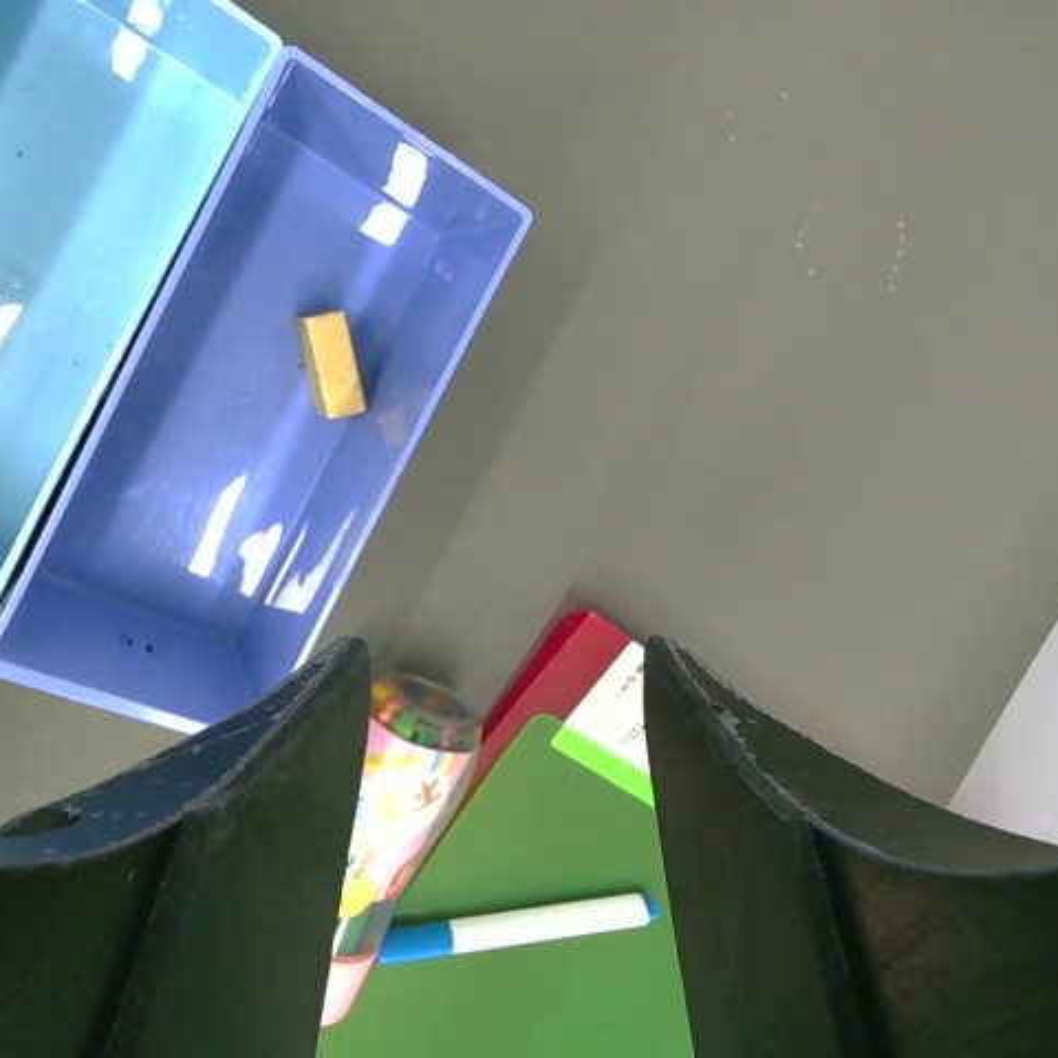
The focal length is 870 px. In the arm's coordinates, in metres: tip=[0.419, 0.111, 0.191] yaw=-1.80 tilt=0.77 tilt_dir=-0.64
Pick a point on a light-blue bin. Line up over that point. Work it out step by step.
Light-blue bin: at (25, 153)
Spot straight below the gripper: (371, 541)
Gap right in the image ≈ -0.087 m
Gap up in the image ≈ 0.109 m
Image right, in the arm's axes = (cos(yaw), sin(yaw)) = (cos(-1.80), sin(-1.80)) = (-0.227, -0.974)
Image up, in the arm's axes = (-sin(yaw), cos(yaw)) = (0.974, -0.227)
Move = gap right × image right + gap up × image up = -0.087 × (-0.227, -0.974) + 0.109 × (0.974, -0.227) = (0.126, 0.060) m
New position = tip + move = (0.419, 0.111) + (0.126, 0.060) = (0.545, 0.171) m
Distance to move = √(0.126² + 0.060²) = 0.140 m
Lined up to begin with (within 0.02 m)? 0.140 ≥ 0.02, so no
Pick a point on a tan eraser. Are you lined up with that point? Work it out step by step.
Tan eraser: at (329, 351)
Spot straight below the gripper: (371, 541)
Gap right in the image ≈ -0.004 m
Gap up in the image ≈ 0.053 m
Image right, in the arm's axes = (cos(yaw), sin(yaw)) = (cos(-1.80), sin(-1.80)) = (-0.227, -0.974)
Image up, in the arm's axes = (-sin(yaw), cos(yaw)) = (0.974, -0.227)
Move = gap right × image right + gap up × image up = -0.004 × (-0.227, -0.974) + 0.053 × (0.974, -0.227) = (0.053, -0.008) m
New position = tip + move = (0.419, 0.111) + (0.053, -0.008) = (0.472, 0.103) m
Distance to move = √(0.053² + (-0.008)²) = 0.054 m
Lined up (within 0.02 m)? 0.054 ≥ 0.02, so no
